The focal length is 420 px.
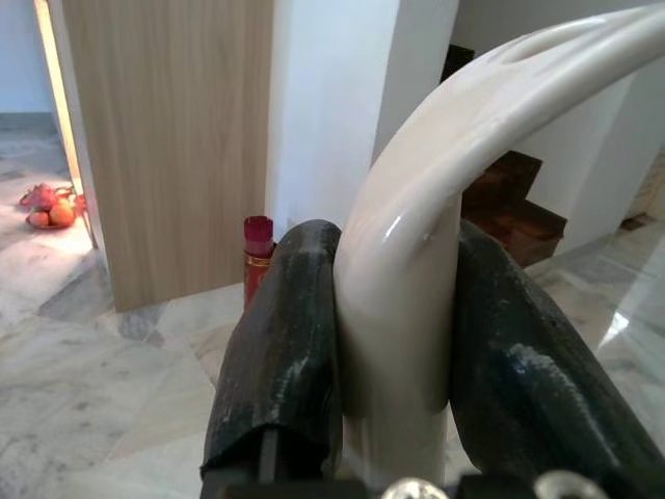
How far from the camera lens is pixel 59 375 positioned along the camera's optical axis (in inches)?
39.43

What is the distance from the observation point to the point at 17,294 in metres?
1.223

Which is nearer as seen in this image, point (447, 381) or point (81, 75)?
point (447, 381)

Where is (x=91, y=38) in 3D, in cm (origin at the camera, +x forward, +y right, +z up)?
(88.1, -50.7, 42.4)

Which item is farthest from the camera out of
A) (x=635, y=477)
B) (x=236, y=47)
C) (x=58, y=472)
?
(x=236, y=47)

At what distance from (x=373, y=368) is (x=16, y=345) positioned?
1.305 m

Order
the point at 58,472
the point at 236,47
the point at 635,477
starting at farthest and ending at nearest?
the point at 236,47 → the point at 58,472 → the point at 635,477

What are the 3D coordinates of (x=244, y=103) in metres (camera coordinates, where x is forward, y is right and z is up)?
(1.112, -0.236, 0.366)

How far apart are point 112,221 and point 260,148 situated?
43.7cm

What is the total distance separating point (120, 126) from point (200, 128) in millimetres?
187

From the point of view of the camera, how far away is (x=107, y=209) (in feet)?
3.469

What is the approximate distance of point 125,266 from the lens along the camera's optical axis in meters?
1.160

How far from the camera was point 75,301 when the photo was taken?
1229 millimetres

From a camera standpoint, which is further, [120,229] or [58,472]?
[120,229]

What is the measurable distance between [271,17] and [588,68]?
1.108 meters

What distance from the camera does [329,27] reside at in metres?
0.966

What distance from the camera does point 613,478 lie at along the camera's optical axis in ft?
0.218

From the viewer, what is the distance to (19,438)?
87.0cm

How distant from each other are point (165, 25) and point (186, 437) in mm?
904

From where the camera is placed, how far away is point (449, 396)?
0.235 feet

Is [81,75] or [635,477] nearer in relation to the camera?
[635,477]

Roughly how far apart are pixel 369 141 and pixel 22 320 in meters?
1.041

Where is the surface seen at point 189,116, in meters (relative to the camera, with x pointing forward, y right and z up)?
(1.053, -0.362, 0.313)
